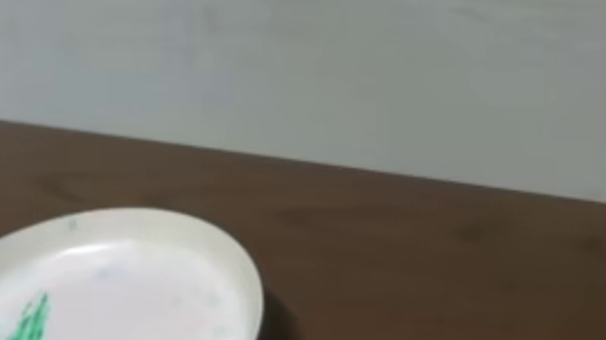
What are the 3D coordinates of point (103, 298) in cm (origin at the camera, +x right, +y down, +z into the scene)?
(-10.1, 6.7, 37.9)

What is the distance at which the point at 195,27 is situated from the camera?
606mm

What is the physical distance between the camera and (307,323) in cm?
41.9

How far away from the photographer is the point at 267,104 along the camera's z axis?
618 mm

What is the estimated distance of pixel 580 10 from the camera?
53.3 centimetres

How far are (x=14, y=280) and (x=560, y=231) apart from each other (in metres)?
0.374

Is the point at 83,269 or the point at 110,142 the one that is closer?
the point at 83,269

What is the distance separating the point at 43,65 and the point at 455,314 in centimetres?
42.2

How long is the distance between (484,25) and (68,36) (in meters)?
0.341

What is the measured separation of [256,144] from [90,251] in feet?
0.831

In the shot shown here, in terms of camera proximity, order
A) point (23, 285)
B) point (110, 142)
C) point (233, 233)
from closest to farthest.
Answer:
point (23, 285)
point (233, 233)
point (110, 142)

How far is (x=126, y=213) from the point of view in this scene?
41.1cm

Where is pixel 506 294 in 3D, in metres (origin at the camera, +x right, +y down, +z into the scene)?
(0.131, 0.080, 0.452)

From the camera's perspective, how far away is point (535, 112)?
1.861ft

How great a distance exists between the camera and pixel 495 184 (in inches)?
23.53

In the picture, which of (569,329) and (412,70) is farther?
(412,70)

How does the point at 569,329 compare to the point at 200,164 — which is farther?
the point at 200,164

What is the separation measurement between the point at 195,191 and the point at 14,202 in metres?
0.129

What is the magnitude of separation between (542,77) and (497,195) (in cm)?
10.1

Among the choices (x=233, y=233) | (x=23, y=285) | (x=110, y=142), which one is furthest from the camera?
(x=110, y=142)

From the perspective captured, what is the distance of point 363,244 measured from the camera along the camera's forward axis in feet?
1.658

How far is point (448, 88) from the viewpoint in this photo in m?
0.576

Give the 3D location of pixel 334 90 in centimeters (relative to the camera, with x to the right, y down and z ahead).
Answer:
(2.7, -6.3, 59.9)
